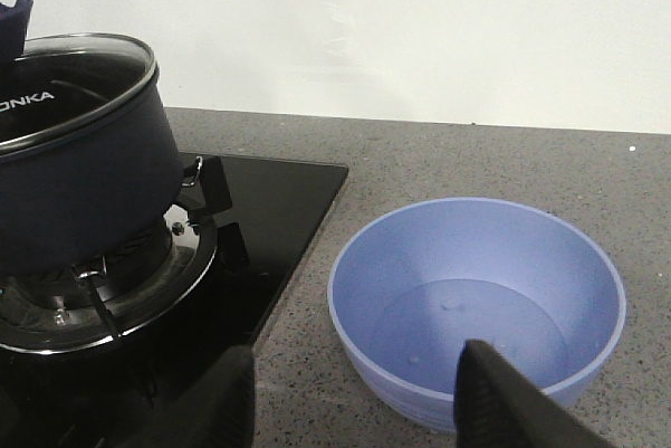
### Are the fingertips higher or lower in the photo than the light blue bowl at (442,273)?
Lower

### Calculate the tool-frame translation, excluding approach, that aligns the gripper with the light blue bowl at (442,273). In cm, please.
5.6 cm right, then 7.9 cm down

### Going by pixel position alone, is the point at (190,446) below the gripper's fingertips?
Yes

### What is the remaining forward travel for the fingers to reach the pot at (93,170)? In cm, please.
~20.5 cm

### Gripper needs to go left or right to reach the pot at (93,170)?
Left

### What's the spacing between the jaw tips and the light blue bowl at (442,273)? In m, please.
~0.248 m

